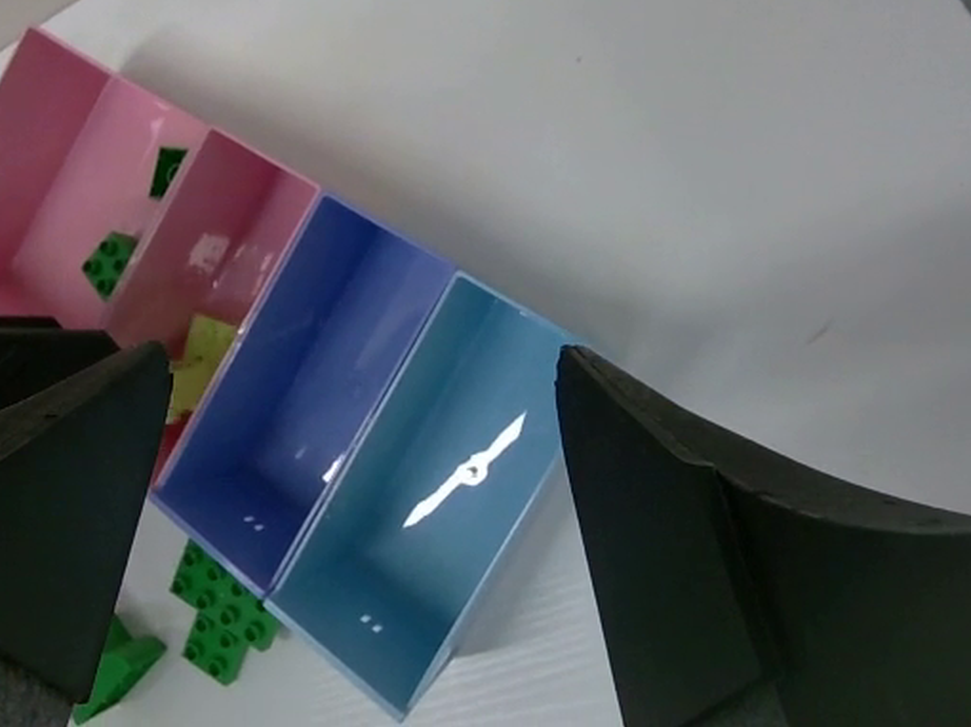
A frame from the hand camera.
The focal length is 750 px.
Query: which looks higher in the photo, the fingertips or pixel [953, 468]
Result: The fingertips are higher in the photo.
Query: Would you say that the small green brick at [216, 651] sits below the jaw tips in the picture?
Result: Yes.
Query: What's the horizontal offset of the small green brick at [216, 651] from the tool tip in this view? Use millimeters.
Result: For the small green brick at [216, 651]: 86 millimeters to the left.
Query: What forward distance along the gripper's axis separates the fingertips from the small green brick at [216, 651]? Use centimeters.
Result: The small green brick at [216, 651] is 1.6 centimeters ahead.
